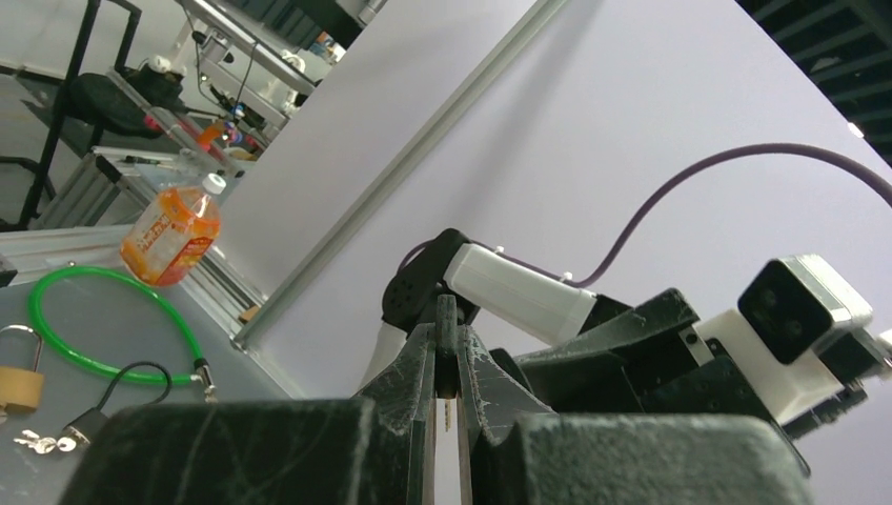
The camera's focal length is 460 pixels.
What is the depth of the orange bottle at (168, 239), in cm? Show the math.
Real size: about 20.1 cm
Endpoints: (139, 278), (218, 175)
Size in pixels = sqrt((218 - 139)^2 + (278 - 175)^2) = 130 px
Distance from the camera = focal length * real size / size in pixels = 460 * 20.1 / 130 = 71.1 cm
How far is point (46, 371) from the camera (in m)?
0.512
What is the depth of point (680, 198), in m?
0.693
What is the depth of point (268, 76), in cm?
102.4
